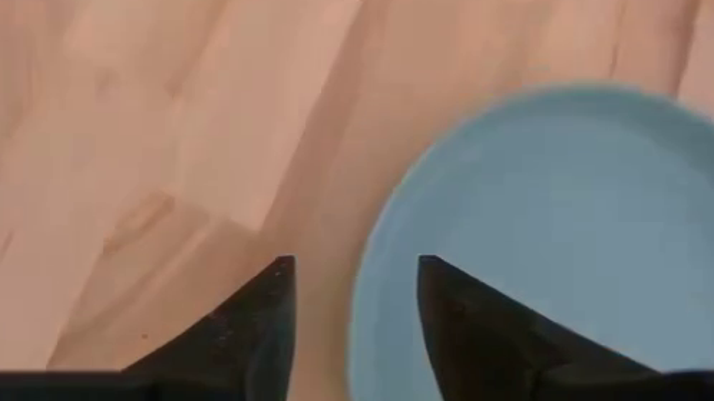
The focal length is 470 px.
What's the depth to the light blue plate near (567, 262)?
About 16.8 centimeters.

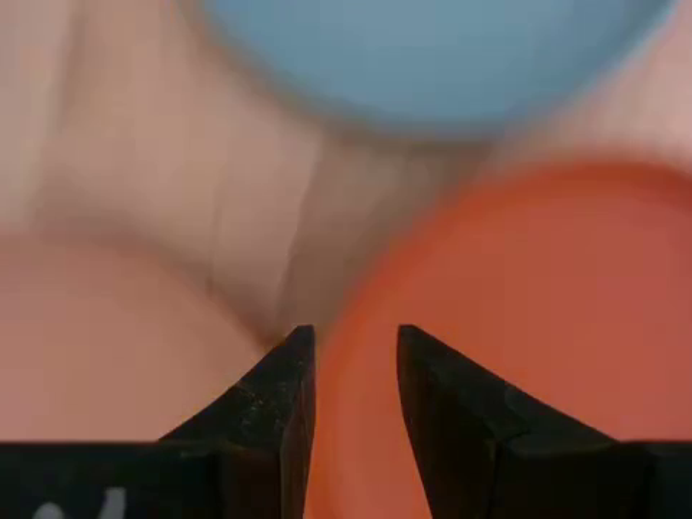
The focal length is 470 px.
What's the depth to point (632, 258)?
About 17.7 centimeters.

